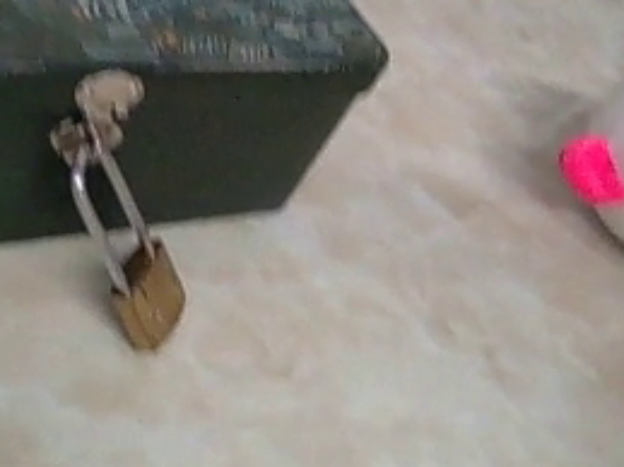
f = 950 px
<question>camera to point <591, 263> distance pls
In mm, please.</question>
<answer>~487 mm</answer>
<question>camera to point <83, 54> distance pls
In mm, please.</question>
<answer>~274 mm</answer>
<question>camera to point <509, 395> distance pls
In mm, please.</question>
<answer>~396 mm</answer>
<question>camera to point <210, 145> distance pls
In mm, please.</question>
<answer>~335 mm</answer>
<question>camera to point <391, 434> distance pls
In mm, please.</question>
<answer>~353 mm</answer>
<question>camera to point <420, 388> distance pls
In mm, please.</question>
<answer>~375 mm</answer>
